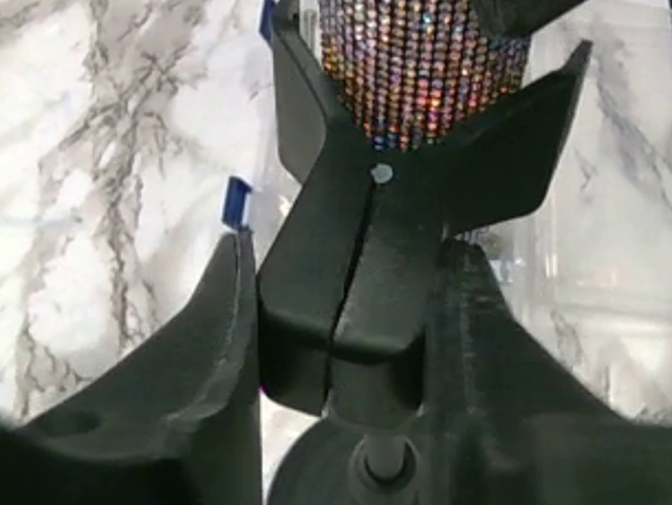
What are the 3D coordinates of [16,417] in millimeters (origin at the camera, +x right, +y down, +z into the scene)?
(-155, 79, 444)

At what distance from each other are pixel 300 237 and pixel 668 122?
42.6 cm

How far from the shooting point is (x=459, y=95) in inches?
5.68

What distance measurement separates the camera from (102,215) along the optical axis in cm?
48.7

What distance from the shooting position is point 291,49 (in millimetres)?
162

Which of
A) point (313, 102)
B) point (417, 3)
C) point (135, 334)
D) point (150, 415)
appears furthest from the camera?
point (135, 334)

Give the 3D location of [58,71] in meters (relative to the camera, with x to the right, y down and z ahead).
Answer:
(-0.167, -0.110, 0.526)

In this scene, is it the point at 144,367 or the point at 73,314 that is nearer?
the point at 144,367

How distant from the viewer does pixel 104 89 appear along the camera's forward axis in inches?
20.49

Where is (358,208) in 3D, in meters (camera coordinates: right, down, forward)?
(0.004, -0.007, 0.134)

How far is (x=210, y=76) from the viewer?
0.521 m

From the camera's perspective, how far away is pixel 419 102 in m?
0.146

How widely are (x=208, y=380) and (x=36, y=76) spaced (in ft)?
1.584

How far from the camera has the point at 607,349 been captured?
444 millimetres

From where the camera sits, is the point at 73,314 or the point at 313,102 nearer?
the point at 313,102

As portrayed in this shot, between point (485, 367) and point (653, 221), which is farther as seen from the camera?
point (653, 221)

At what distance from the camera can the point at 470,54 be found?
0.137m

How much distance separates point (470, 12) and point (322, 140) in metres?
0.035

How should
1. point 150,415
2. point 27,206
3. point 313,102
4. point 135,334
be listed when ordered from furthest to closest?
1. point 27,206
2. point 135,334
3. point 313,102
4. point 150,415

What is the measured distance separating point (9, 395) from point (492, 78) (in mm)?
372

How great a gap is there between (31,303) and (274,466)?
439 millimetres

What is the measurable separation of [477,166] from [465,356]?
6.1 cm

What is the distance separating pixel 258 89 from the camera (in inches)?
20.30
